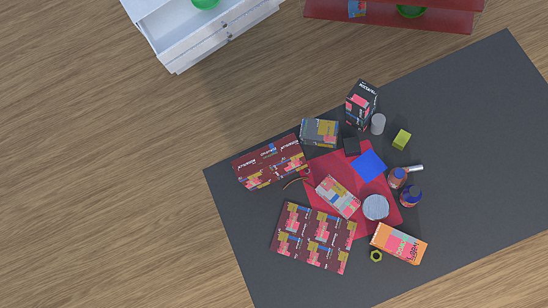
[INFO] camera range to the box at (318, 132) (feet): 4.4
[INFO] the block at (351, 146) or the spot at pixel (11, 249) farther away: spot at pixel (11, 249)
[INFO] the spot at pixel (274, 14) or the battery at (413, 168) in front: battery at (413, 168)
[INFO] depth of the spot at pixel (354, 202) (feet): 4.1
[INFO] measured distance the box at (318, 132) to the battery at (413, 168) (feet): 1.0
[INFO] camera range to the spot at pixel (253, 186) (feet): 4.4
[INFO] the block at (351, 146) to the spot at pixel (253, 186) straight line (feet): 1.1
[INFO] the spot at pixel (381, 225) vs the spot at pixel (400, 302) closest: spot at pixel (381, 225)
